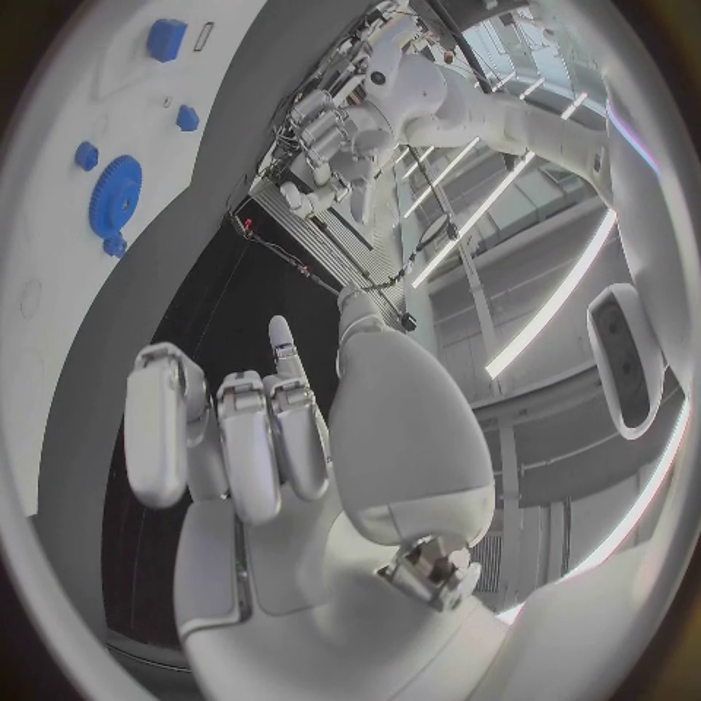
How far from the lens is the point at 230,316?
927 millimetres

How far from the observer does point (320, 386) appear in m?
1.283

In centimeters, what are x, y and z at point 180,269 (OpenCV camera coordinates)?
(-41.2, -16.3, 38.1)

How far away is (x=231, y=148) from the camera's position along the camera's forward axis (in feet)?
0.919

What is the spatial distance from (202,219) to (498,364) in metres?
2.111

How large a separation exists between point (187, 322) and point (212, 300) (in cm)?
15.7

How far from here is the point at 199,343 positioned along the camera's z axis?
2.645 feet

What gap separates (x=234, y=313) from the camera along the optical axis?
37.21 inches

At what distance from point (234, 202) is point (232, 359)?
60.7 centimetres

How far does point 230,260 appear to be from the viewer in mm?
937

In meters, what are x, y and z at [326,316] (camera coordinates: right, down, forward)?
(-0.120, -0.188, 1.362)

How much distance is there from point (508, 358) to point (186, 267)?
7.095 ft

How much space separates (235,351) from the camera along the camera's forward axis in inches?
36.77

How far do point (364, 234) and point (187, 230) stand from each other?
1.952 feet

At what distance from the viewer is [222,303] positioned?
2.962 feet

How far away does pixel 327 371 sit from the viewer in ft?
4.375

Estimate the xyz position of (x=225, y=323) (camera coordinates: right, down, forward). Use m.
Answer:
(-0.609, -0.109, 0.908)
